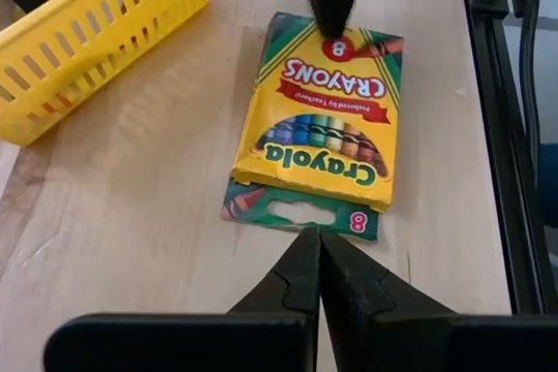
**Question:** Is the near-edge crayon box at pixel (317,146)'s width bigger than 20 centimetres? Return a boolean.
**Answer:** False

**Question:** How far is the near-edge crayon box at pixel (317,146) from where the picture was taken? Answer in a sentence.
**Answer:** The camera sees the near-edge crayon box at pixel (317,146) at a depth of 15.4 centimetres.

